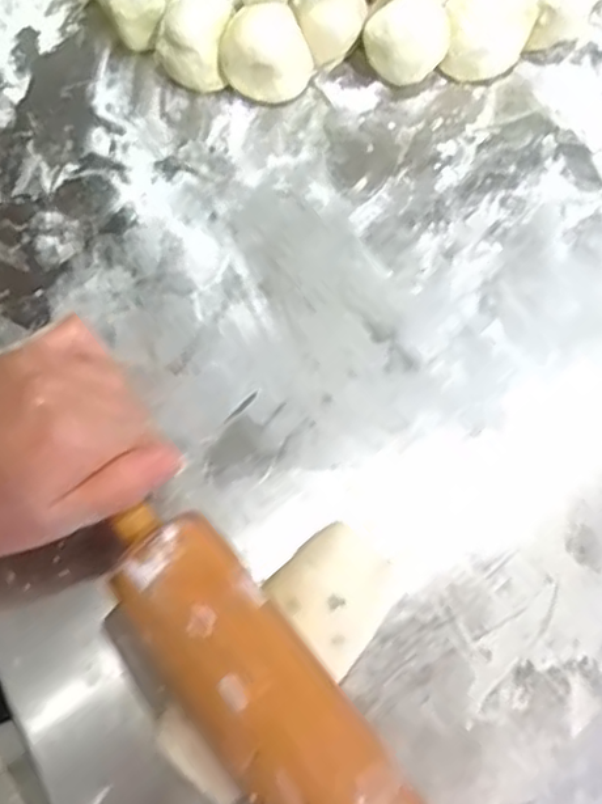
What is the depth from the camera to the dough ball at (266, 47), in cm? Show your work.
Edge pixels: (269, 2), (269, 104)
Actual size across the line of sight ≈ 6.6 cm
Size in pixels = 104 - 2 = 102 px
Focal length ≈ 790 px
Depth = focal length * actual size / size in pixels = 790 * 6.6 / 102 = 51.1 cm
